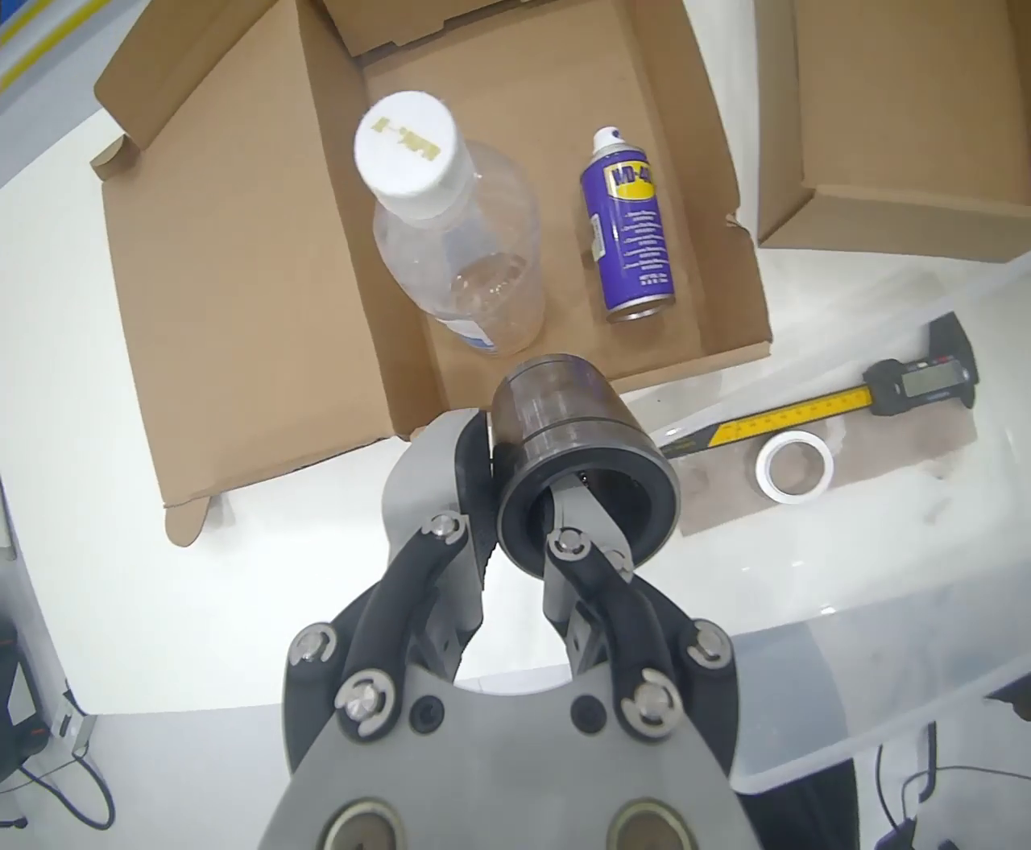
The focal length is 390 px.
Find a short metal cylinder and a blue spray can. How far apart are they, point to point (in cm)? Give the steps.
Short metal cylinder: at (560, 420), depth ≈ 11.9 cm
Blue spray can: at (628, 249), depth ≈ 22.3 cm
Difference across the image ≈ 12.0 cm
Depth difference = 22.3 − 11.9 = 10.4 cm
Distance = √(difference across the image² + depth difference²) = √(12.0² + 10.4²) = 15.9 cm
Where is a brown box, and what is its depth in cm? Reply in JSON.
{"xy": [277, 349], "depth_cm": 26.1}
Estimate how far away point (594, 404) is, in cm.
12.5
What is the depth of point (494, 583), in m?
0.300
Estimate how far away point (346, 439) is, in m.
0.244
